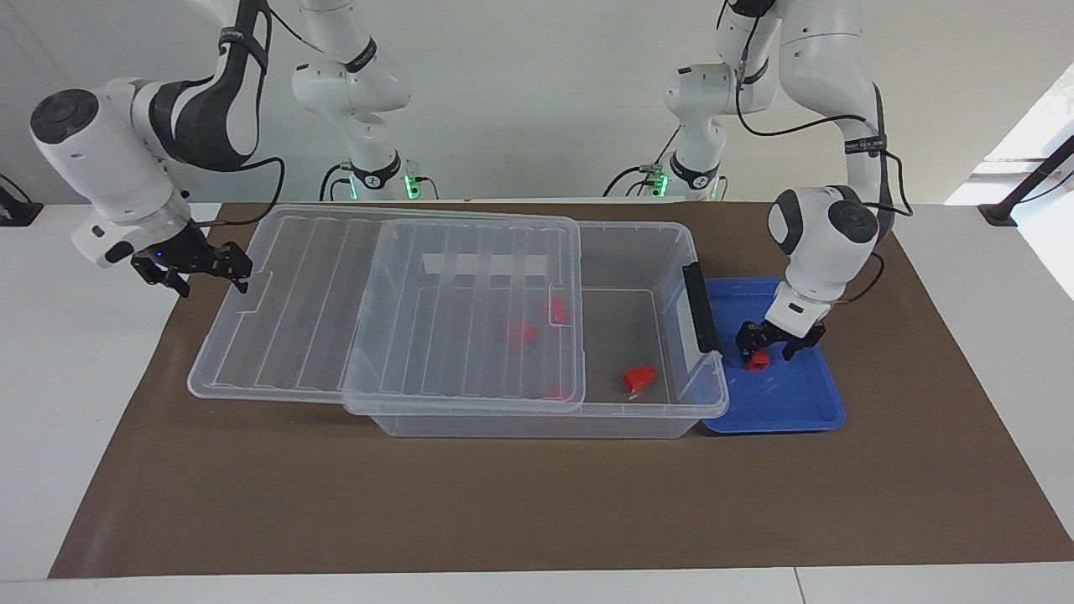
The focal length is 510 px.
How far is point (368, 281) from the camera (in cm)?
87.6
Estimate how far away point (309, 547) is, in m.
0.80
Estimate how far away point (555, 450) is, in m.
0.90
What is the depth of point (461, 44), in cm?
155.7
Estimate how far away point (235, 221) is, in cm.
119.4
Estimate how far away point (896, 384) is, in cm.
98.3
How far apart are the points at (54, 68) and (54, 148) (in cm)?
148.4
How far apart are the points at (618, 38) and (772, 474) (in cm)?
129.8
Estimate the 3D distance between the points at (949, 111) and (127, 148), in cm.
234.2
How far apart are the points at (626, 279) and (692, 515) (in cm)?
48.8
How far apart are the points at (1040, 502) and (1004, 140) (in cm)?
167.8
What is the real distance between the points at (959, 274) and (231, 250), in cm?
145.0
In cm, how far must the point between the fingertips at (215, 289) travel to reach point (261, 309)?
7.9
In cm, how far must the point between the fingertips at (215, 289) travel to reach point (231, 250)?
12.0
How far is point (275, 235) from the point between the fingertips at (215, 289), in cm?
14.3
